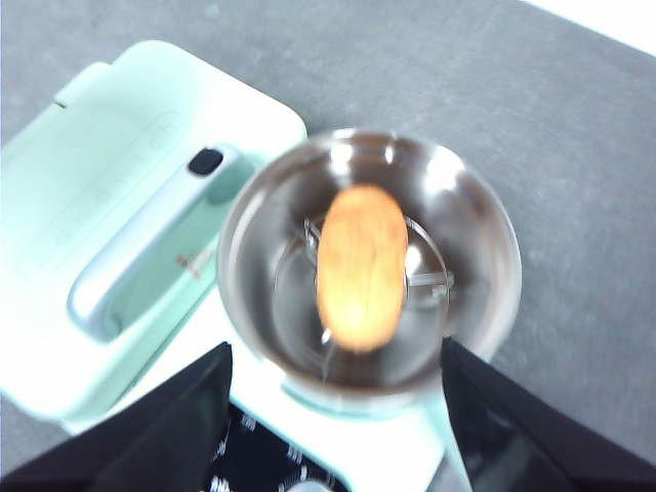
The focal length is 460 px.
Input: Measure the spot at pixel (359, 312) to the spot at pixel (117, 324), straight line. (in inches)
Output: Estimated: 5.7 in.
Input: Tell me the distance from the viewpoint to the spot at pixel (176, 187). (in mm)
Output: I'd estimate 268 mm.
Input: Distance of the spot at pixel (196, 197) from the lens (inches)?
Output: It's roughly 10.6 in from the lens.
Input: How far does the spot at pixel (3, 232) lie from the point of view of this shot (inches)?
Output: Approximately 11.6 in.
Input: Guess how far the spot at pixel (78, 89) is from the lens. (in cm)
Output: Roughly 35.4 cm.
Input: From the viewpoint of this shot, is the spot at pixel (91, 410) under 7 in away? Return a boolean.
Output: false
